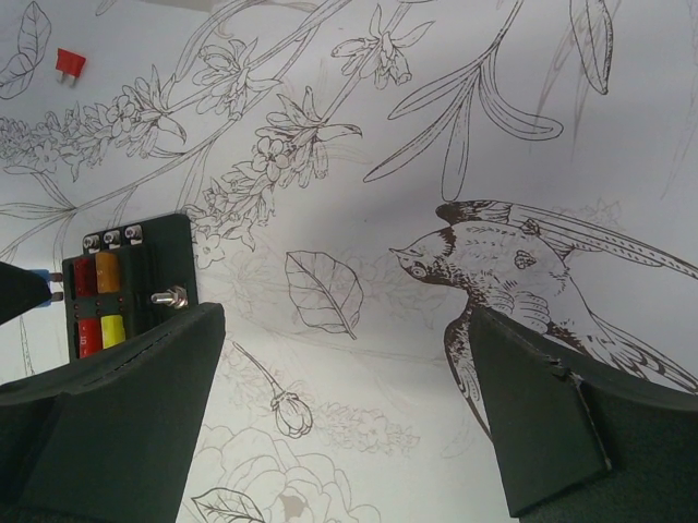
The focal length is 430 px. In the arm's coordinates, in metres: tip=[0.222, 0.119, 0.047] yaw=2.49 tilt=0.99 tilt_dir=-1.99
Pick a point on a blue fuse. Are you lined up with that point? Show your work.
Blue fuse: pixel (49, 277)
Spot straight below the gripper: (371, 311)
Offset right in the image ≈ -0.158 m
Offset up in the image ≈ 0.016 m
Image right, in the arm's axes = (cos(yaw), sin(yaw)) = (cos(2.49), sin(2.49)) = (-0.795, 0.606)
Image up, in the arm's axes = (-sin(yaw), cos(yaw)) = (-0.606, -0.795)
Move = offset right × image right + offset up × image up = -0.158 × (-0.795, 0.606) + 0.016 × (-0.606, -0.795) = (0.116, -0.108) m
Goal = tip + move = (0.222, 0.119) + (0.116, -0.108) = (0.338, 0.011) m
Distance to move = √(0.116² + (-0.108)²) = 0.158 m
Lined up (within 0.02 m)? 0.158 ≥ 0.02, so no
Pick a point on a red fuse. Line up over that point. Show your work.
Red fuse: pixel (85, 271)
Spot straight below the gripper: (371, 311)
Offset right in the image ≈ -0.139 m
Offset up in the image ≈ 0.019 m
Image right, in the arm's axes = (cos(yaw), sin(yaw)) = (cos(2.49), sin(2.49)) = (-0.795, 0.606)
Image up, in the arm's axes = (-sin(yaw), cos(yaw)) = (-0.606, -0.795)
Move = offset right × image right + offset up × image up = -0.139 × (-0.795, 0.606) + 0.019 × (-0.606, -0.795) = (0.099, -0.099) m
Goal = tip + move = (0.222, 0.119) + (0.099, -0.099) = (0.321, 0.020) m
Distance to move = √(0.099² + (-0.099)²) = 0.140 m
Already lined up (within 0.02 m)? 0.140 ≥ 0.02, so no
